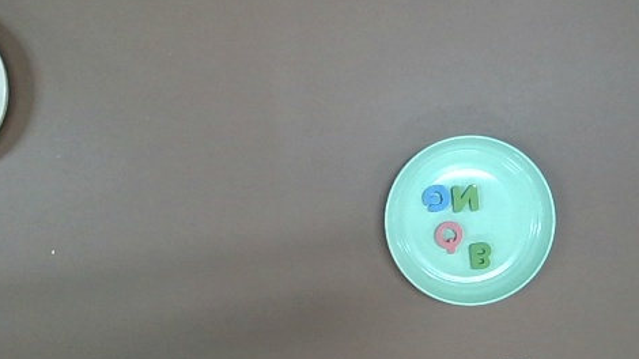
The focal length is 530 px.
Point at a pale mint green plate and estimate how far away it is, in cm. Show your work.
Position in the image: (469, 216)
Opposite edges: (385, 220), (555, 220)
Size in pixels = 555 - 385 = 170 px
Actual size ≈ 19.8 cm
Distance = focal length × actual size / size in pixels = 530 × 19.8 / 170 = 61.7 cm
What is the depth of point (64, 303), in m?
0.638
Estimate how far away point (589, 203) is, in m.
0.629
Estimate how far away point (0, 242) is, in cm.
63.5
